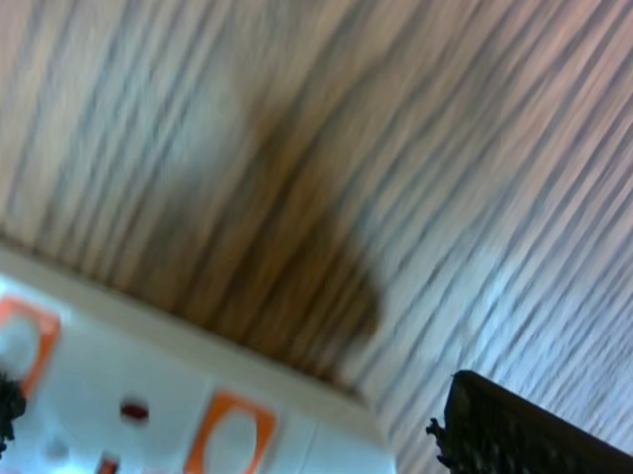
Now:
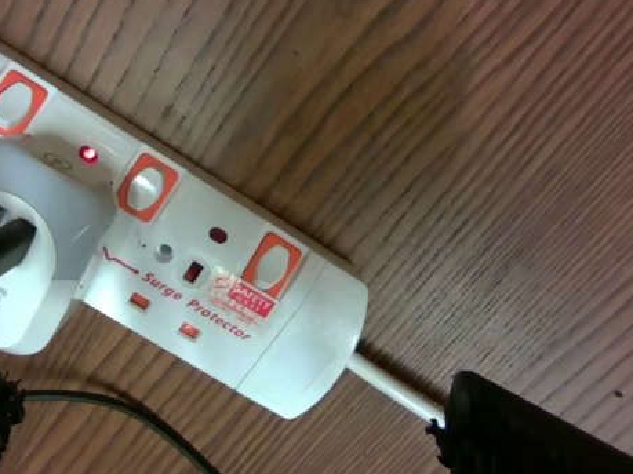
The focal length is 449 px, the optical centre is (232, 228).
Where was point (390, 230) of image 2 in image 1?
[417, 343]
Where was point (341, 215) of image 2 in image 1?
[336, 330]
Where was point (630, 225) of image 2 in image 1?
out of view
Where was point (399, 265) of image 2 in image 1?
[438, 391]
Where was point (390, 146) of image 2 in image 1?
[396, 219]
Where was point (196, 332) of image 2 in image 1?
out of view
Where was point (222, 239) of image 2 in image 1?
[142, 413]
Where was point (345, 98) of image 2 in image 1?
[312, 156]
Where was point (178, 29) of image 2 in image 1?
[42, 93]
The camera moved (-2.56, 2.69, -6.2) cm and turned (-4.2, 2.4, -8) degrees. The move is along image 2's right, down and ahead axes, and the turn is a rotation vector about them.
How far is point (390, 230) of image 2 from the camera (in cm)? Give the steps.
In image 1: (417, 343)
Lens distortion: small
With the camera's turn undone = (417, 343) rotated by (4.2, -2.4, 8) degrees = (378, 330)
Shift in y = 330 - 230 = 100 px
Pixels from centre = 330 - 228 = 102 px
Depth = (focal length × move down - pixels from centre × move ahead) / shift = (449 × 2.69 - 102 × (-6.2)) / 100 = (1207.81 - (-632.4)) / 100 = 1840.21 / 100 = 18.4 cm
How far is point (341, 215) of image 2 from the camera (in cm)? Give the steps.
In image 1: (336, 330)
Lens distortion: small
With the camera's turn undone = (336, 330) rotated by (4.2, -2.4, 8) degrees = (302, 307)
Shift in y = 307 - 215 = 92 px
Pixels from centre = 307 - 228 = 79 px
Depth = (focal length × move down - pixels from centre × move ahead) / shift = (449 × 2.69 - 79 × (-6.2)) / 92 = (1207.81 - (-489.8)) / 92 = 1697.61 / 92 = 18.5 cm
